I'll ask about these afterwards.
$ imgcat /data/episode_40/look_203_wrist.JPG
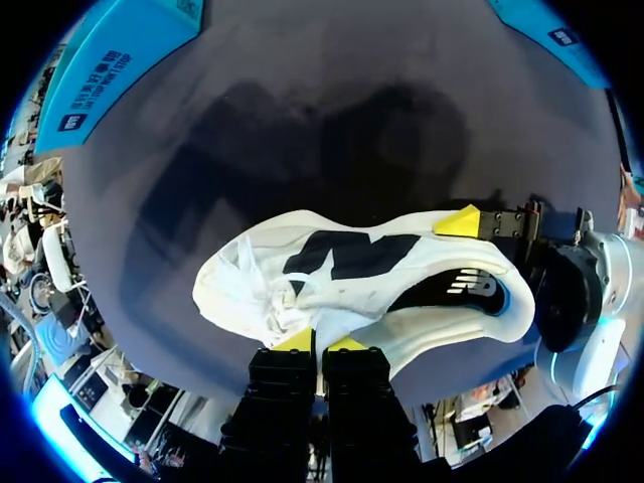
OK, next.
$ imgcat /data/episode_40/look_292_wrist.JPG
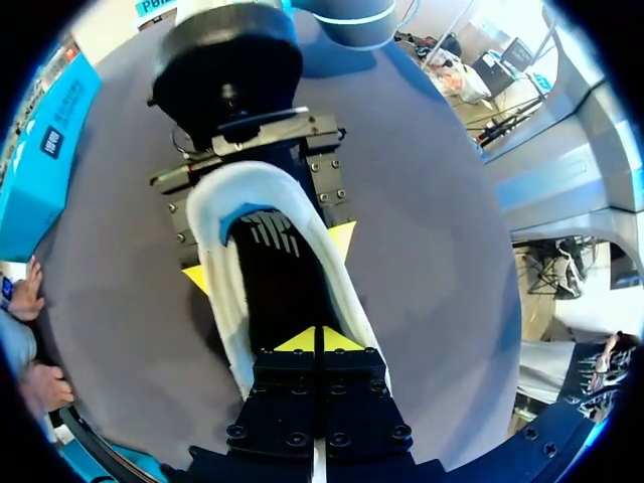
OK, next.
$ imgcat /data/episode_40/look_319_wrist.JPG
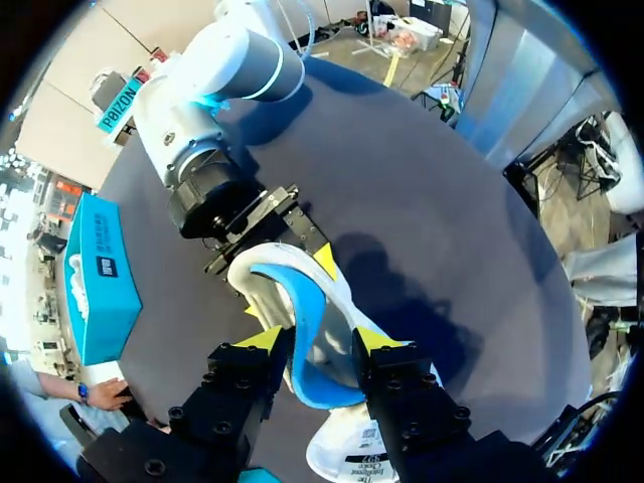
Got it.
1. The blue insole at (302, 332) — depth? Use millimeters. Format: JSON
{"value_mm": 110}
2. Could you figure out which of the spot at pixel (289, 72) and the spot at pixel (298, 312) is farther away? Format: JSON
{"value": "spot at pixel (289, 72)"}
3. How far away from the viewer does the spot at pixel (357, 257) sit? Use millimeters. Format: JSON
{"value_mm": 252}
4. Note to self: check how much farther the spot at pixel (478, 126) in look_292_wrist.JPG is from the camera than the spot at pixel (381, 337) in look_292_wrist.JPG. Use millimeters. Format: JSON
{"value_mm": 1127}
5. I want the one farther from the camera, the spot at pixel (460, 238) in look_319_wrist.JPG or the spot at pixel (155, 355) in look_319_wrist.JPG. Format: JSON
{"value": "spot at pixel (155, 355) in look_319_wrist.JPG"}
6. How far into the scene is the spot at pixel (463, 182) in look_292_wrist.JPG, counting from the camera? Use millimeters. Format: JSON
{"value_mm": 223}
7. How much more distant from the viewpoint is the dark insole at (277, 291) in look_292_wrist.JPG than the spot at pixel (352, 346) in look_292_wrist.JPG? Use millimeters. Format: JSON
{"value_mm": 52}
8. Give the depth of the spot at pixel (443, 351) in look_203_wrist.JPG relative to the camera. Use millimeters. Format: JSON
{"value_mm": 239}
